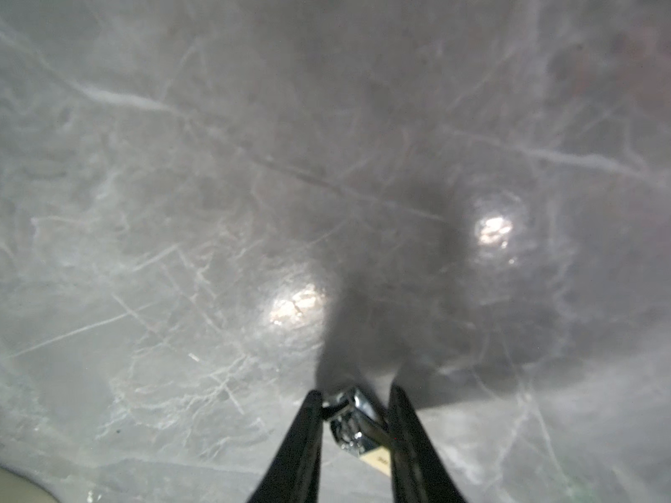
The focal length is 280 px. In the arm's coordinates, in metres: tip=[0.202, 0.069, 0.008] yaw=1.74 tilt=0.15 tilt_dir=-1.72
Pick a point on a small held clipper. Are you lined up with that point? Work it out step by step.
Small held clipper: at (352, 422)
Going straight down, the gripper lands at: (343, 407)
Offset right in the picture ≈ 0.003 m
Offset up in the picture ≈ -0.005 m
Picture right, in the arm's axes = (cos(yaw), sin(yaw)) = (cos(1.74), sin(1.74)) = (-0.168, 0.986)
Picture up, in the arm's axes = (-sin(yaw), cos(yaw)) = (-0.986, -0.168)
Move = offset right * picture right + offset up * picture up = 0.003 * (-0.168, 0.986) + (-0.005) * (-0.986, -0.168) = (0.004, 0.004) m
Goal = tip + move = (0.202, 0.069) + (0.004, 0.004) = (0.206, 0.073) m
Distance to move = sqrt(0.004^2 + 0.004^2) = 0.006 m
Lined up (within 0.02 m)? 0.006 < 0.02, so yes
